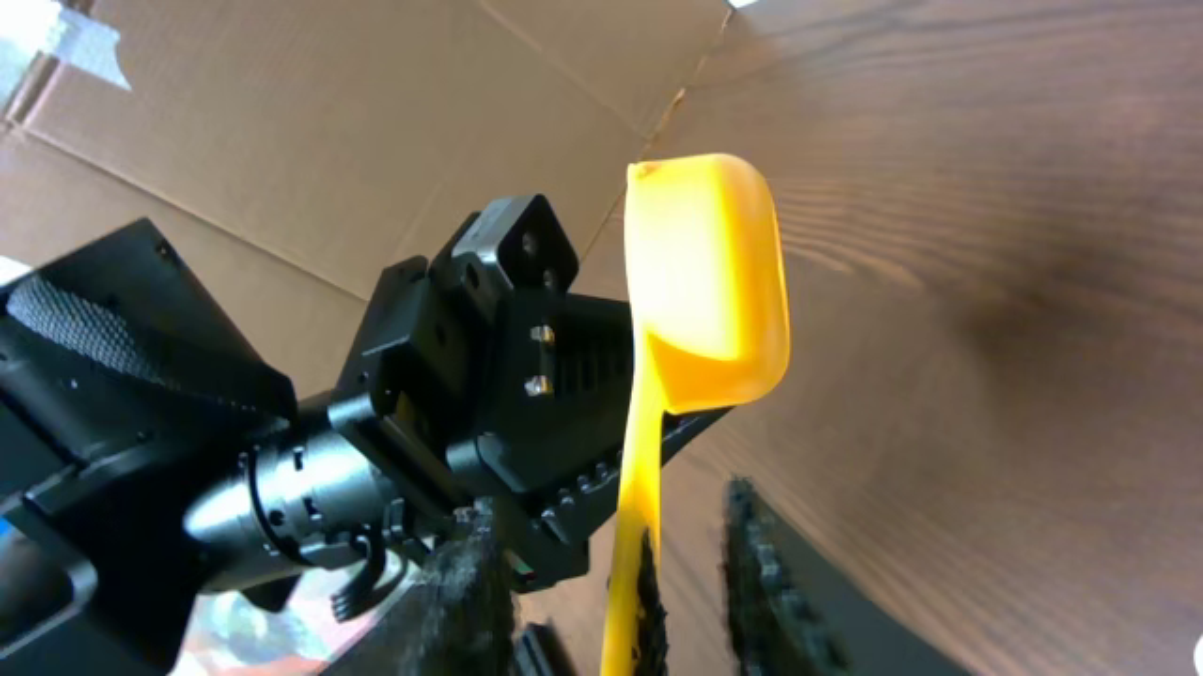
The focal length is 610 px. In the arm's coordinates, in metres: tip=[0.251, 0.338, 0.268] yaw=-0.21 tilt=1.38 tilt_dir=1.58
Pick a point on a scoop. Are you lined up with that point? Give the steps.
Scoop: pixel (703, 237)
Where the gripper would land if lowered straight down: (630, 574)
Offset right in the picture ~ 0.031 m
Offset up in the picture ~ 0.059 m
Picture right, in the arm's axes = (cos(yaw), sin(yaw)) = (cos(-0.21), sin(-0.21)) = (0.978, -0.208)
Picture up, in the arm's axes = (-sin(yaw), cos(yaw)) = (0.208, 0.978)
Move = offset right * picture right + offset up * picture up = 0.031 * (0.978, -0.208) + 0.059 * (0.208, 0.978) = (0.043, 0.051) m
Goal = tip + move = (0.251, 0.338) + (0.043, 0.051) = (0.294, 0.389) m
Distance to move = sqrt(0.043**2 + 0.051**2) = 0.067 m
Lined up (within 0.02 m)? 0.067 >= 0.02, so no
